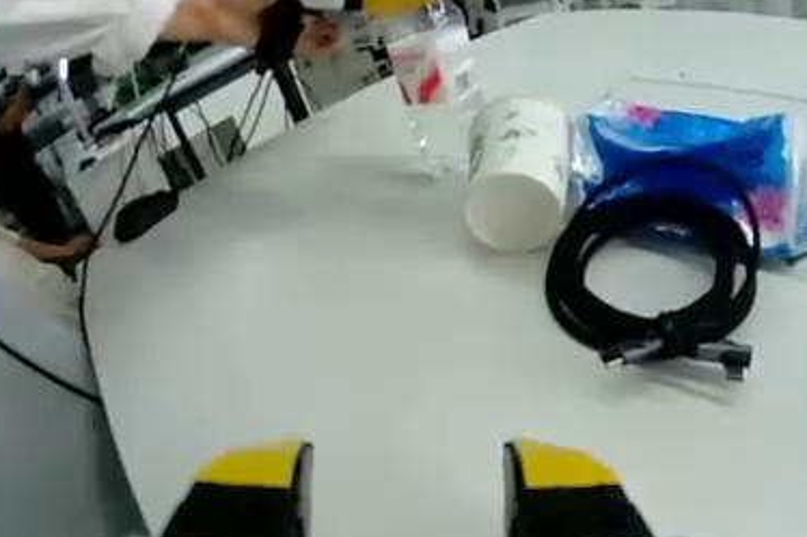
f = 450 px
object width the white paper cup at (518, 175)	5.5 centimetres
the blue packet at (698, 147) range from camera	20.6 centimetres
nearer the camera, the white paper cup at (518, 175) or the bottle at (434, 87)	the white paper cup
